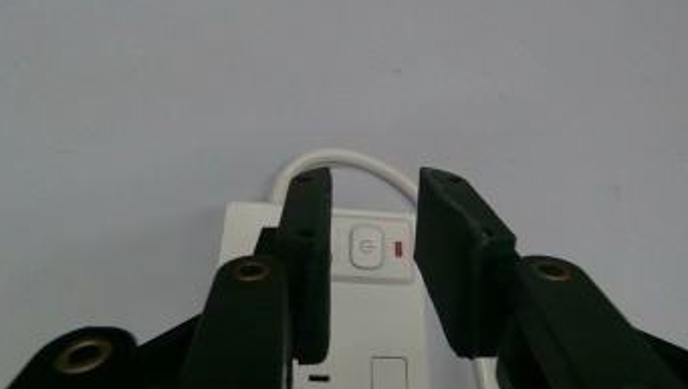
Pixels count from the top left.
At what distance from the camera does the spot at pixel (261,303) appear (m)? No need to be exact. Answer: Roughly 0.07 meters.
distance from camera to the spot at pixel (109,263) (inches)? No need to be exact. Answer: Roughly 8 inches.
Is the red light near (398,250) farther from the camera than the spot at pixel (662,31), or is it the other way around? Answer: The spot at pixel (662,31).
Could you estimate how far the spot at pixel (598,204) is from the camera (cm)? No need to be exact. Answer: Roughly 24 centimeters.
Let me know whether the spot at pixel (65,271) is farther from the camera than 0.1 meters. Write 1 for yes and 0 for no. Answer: 1
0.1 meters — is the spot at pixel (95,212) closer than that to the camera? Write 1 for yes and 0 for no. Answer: 0
